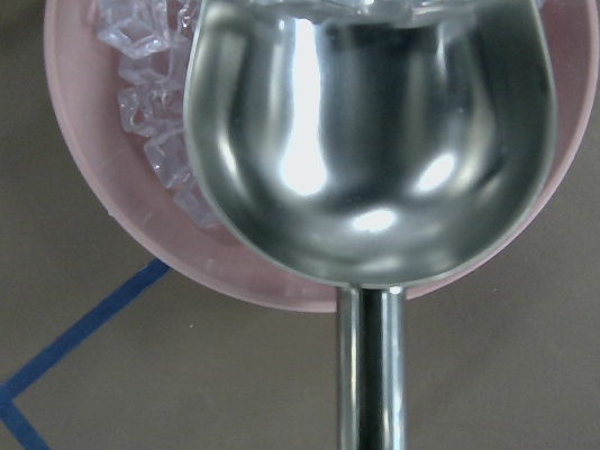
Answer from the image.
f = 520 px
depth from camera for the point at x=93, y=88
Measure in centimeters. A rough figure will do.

about 21 centimeters

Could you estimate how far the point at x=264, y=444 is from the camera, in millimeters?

about 275 millimeters

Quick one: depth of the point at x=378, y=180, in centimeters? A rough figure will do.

about 13 centimeters

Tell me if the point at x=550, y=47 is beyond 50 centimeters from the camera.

no

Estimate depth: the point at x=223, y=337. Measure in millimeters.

about 277 millimeters

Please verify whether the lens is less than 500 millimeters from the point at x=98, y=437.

yes

